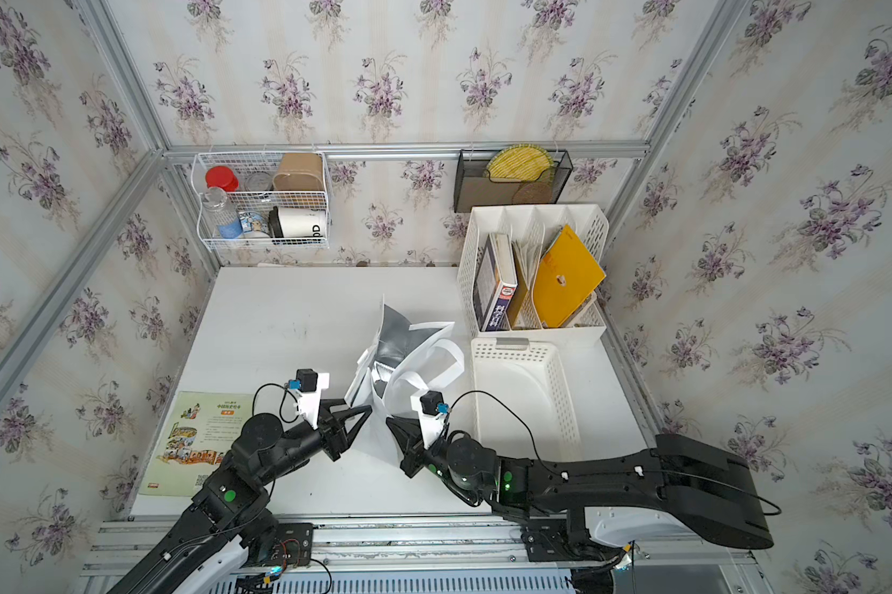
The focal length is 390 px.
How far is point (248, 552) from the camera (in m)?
0.629
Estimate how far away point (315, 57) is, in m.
0.829
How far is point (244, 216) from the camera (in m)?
0.945
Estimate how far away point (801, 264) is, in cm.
67.3
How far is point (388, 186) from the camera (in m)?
1.073
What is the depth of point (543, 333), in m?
0.975
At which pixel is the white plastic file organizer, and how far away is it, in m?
(528, 273), 0.894 m
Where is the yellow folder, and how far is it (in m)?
(567, 274), 0.988 m
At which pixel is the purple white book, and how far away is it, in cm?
(493, 292), 89.0 cm
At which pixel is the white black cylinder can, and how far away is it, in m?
(294, 222), 0.951 m
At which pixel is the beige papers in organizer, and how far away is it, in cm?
(528, 255), 93.0 cm
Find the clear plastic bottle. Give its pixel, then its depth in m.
(221, 218), 0.928 m
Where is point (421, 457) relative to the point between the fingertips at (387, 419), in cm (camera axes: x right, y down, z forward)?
5.8, 4.0, -7.7
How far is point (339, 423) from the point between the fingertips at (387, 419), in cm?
13.2
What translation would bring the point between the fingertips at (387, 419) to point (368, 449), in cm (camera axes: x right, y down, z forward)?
-4.1, 9.7, 11.2
